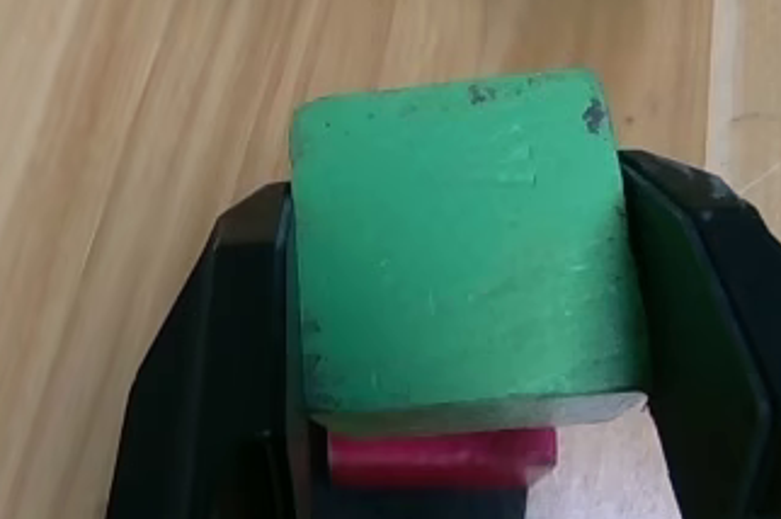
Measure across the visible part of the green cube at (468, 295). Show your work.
Real span ≈ 4.6 cm
Edge pixels: (451, 82), (480, 428)
Apparent span = sqrt((480 - 451)^2 + (428 - 82)^2) = 347 px
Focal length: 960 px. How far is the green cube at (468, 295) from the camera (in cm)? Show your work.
Distance = focal length * real span / apparent span = 960 * 4.6 / 347 = 12.7 cm
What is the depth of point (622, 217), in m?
0.120
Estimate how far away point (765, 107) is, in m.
0.234
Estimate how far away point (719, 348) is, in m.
0.091
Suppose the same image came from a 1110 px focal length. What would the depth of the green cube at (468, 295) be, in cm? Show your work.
Distance = focal length * real span / apparent span = 1110 * 4.6 / 347 = 14.7 cm
